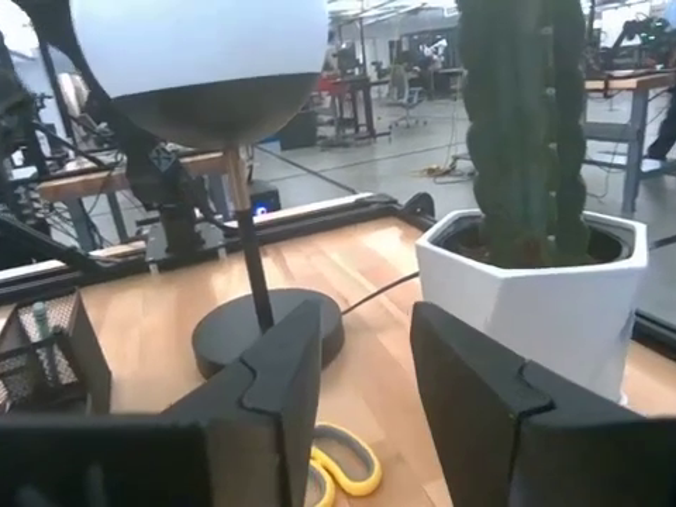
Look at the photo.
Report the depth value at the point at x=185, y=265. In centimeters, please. Its depth is about 72.9 cm.
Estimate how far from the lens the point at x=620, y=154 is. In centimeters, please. Roughly 352.0 cm.
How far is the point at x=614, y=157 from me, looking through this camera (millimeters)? 3538 mm from the camera.
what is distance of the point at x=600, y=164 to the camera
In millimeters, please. It's 3593 mm away.
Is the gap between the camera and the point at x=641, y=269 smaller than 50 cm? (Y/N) Y.
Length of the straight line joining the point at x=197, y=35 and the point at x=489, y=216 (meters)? That's roughly 0.223 m.
